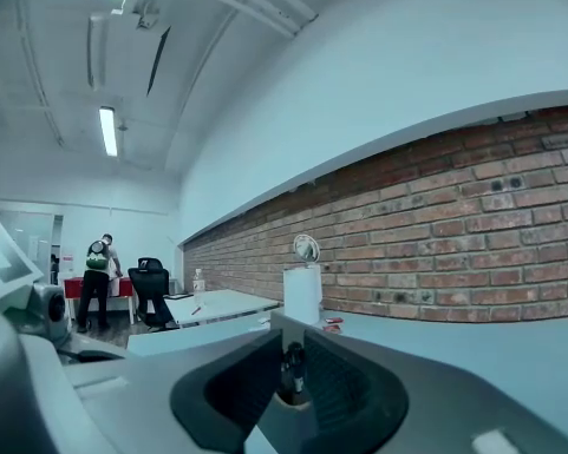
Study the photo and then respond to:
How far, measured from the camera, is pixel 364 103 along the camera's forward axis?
60.5 cm

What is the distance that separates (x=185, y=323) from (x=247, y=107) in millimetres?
1667

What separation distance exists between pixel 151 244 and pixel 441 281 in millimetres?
4199

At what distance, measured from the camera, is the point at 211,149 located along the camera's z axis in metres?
2.087

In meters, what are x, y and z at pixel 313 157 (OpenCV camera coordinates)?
(0.131, -0.317, 0.783)

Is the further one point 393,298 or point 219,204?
point 219,204

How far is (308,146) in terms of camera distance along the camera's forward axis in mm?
813

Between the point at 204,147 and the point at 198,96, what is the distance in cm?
70.8

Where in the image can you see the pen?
(291, 372)

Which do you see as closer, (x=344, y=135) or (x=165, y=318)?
(x=344, y=135)

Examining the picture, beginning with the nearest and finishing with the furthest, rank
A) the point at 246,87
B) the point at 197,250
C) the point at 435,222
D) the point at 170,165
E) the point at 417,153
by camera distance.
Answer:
1. the point at 435,222
2. the point at 417,153
3. the point at 246,87
4. the point at 197,250
5. the point at 170,165

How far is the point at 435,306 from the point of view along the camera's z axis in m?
0.439

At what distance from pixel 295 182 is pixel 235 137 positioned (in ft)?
3.243

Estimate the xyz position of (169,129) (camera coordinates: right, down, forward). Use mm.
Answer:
(-1833, -1602, 2464)

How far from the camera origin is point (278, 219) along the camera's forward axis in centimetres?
112.6

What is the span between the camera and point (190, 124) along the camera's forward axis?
2.414 metres

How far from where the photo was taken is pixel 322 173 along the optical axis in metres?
0.830

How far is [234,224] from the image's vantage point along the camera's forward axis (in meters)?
1.608
